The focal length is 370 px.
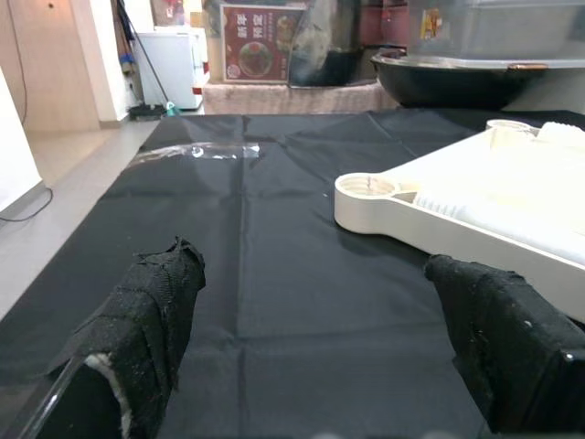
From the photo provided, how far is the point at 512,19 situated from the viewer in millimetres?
628

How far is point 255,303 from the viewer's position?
0.734 ft

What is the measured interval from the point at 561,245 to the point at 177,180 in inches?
13.19

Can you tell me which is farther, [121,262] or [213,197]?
[213,197]

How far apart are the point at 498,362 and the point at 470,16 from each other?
73.0cm

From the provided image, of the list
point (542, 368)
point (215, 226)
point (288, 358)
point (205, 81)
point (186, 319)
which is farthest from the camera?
point (205, 81)

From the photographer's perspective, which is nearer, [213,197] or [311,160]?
[213,197]

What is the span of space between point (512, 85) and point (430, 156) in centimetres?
44.3

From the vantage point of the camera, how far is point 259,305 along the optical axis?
0.729 feet

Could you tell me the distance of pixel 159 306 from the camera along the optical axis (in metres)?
0.072

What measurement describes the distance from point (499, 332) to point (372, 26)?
1.120m

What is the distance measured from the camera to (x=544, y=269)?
215mm

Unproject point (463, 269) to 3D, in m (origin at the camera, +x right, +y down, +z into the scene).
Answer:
(0.040, 0.012, 0.089)

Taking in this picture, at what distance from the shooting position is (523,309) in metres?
0.069

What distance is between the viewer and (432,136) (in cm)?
55.0

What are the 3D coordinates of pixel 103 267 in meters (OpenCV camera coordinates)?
(-0.135, 0.033, 0.253)

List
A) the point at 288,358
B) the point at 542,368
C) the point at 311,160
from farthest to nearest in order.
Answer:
the point at 311,160
the point at 288,358
the point at 542,368

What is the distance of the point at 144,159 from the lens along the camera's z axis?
44.1 cm

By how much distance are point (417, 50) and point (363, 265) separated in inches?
29.16

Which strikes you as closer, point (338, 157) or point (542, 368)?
point (542, 368)

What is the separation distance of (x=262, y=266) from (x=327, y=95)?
81.1 cm

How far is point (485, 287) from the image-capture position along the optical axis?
0.257ft

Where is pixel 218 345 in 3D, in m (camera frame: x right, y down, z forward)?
(-0.042, 0.066, 0.194)
